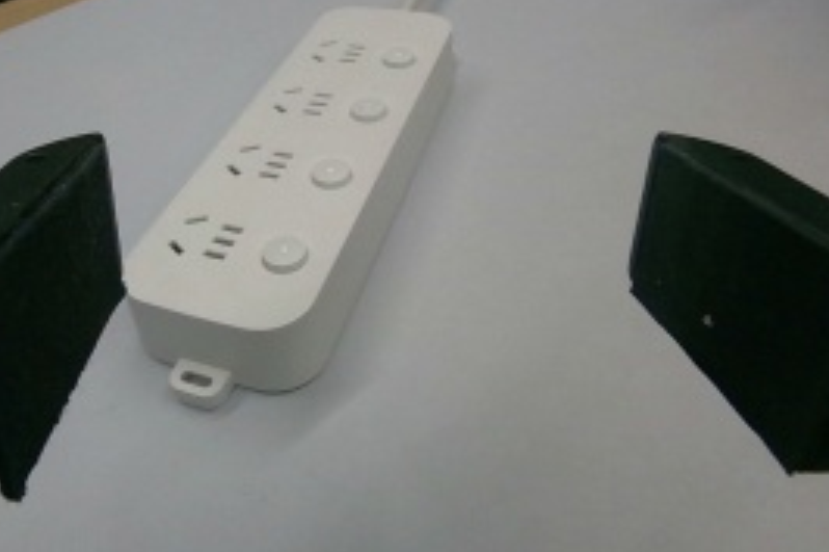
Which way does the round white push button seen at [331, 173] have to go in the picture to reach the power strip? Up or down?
down
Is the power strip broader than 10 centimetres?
nope
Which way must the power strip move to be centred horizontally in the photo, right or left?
right
